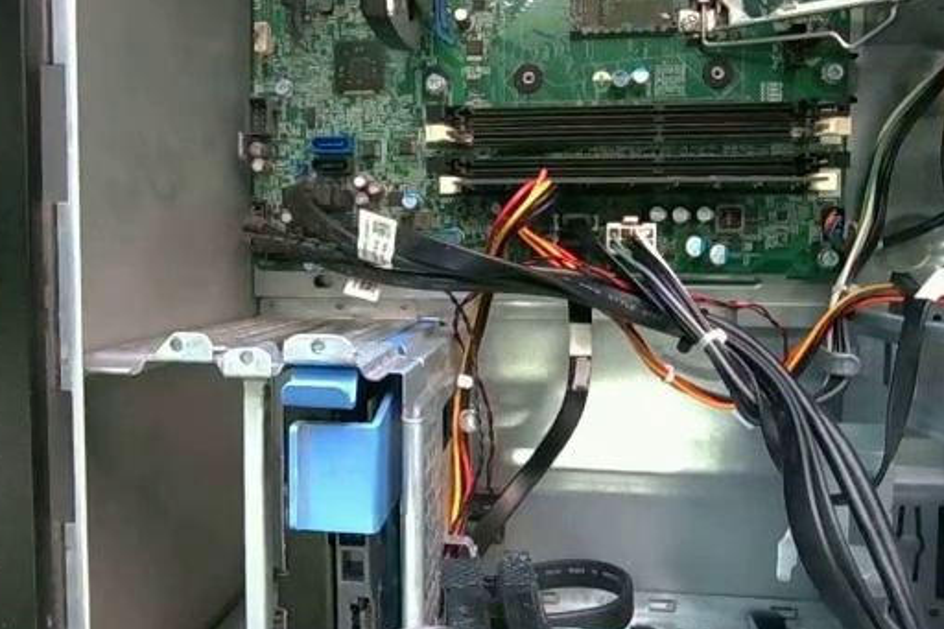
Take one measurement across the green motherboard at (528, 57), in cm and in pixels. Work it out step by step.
Physical size ≈ 24.3 cm
Edge pixels: (253, 57), (850, 57)
Size in pixels = 850 - 253 = 597 px
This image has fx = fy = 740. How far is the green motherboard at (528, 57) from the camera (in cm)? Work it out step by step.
Distance = focal length × physical size / size in pixels = 740 × 24.3 / 597 = 30.1 cm
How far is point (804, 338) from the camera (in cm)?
27.2
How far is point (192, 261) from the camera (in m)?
0.27
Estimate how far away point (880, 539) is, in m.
0.20
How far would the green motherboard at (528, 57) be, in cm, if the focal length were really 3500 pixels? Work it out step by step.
Distance = focal length × physical size / size in pixels = 3500 × 24.3 / 597 = 142.5 cm
